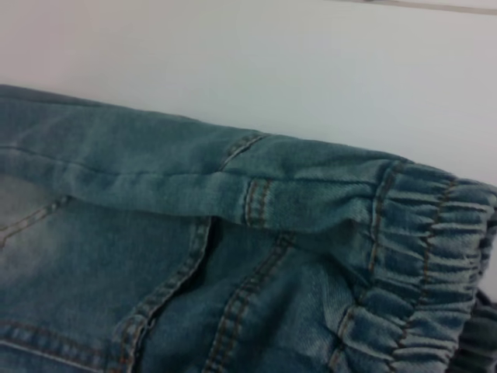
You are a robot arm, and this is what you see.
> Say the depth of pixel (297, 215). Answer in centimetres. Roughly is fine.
23 centimetres
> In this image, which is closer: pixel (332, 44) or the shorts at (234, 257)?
the shorts at (234, 257)
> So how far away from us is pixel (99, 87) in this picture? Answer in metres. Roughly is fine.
0.36 metres
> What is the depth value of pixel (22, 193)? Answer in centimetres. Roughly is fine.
33 centimetres
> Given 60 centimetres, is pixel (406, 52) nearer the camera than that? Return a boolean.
true
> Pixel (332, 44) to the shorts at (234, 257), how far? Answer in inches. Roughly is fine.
6 inches
